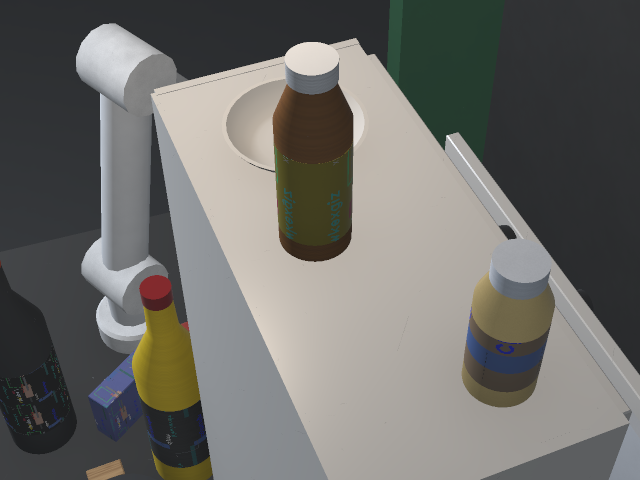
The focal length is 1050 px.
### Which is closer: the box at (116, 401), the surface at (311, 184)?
The surface at (311, 184).

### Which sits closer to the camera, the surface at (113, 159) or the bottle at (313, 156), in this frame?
The bottle at (313, 156).

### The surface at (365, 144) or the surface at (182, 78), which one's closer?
The surface at (365, 144).

